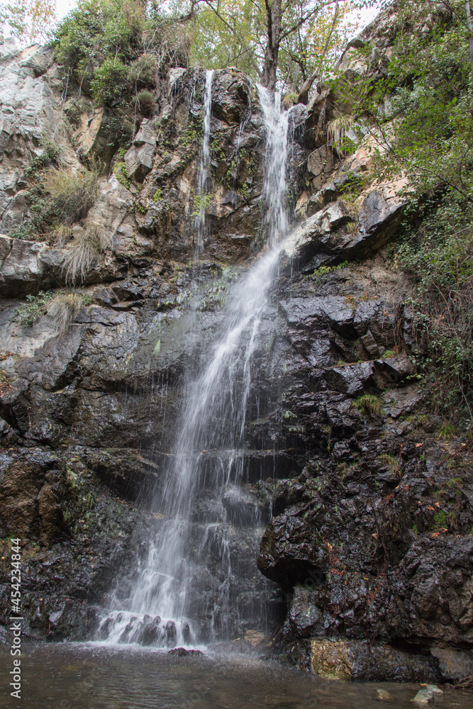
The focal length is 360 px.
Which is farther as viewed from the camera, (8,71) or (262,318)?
(8,71)

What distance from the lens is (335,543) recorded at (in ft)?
15.4

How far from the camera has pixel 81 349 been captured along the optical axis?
7.52 m

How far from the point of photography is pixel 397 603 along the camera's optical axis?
13.3 feet

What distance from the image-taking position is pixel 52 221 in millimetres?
9336

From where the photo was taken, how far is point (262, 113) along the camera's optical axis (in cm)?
1106

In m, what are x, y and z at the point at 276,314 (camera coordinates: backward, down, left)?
(-7.73, -0.86, -0.87)

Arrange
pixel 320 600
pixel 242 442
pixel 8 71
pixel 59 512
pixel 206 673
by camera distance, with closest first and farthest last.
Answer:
pixel 206 673, pixel 320 600, pixel 59 512, pixel 242 442, pixel 8 71

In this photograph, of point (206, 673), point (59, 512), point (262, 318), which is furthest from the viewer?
point (262, 318)

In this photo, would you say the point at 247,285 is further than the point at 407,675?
Yes

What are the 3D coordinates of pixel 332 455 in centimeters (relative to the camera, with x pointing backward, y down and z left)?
(-554, 156, -147)

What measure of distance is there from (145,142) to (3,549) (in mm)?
10175

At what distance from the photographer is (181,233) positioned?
9570 millimetres

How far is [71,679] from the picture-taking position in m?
3.14

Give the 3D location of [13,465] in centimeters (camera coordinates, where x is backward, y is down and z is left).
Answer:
(-550, 170, 341)

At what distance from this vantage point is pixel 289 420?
6.13 meters

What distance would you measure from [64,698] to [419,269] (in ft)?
24.7

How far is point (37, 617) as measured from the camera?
14.8 feet

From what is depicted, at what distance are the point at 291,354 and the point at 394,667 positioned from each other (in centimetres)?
452

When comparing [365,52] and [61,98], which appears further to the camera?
[61,98]

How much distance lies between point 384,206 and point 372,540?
244 inches

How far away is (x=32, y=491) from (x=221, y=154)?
9615mm

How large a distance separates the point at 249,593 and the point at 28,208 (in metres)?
10.0
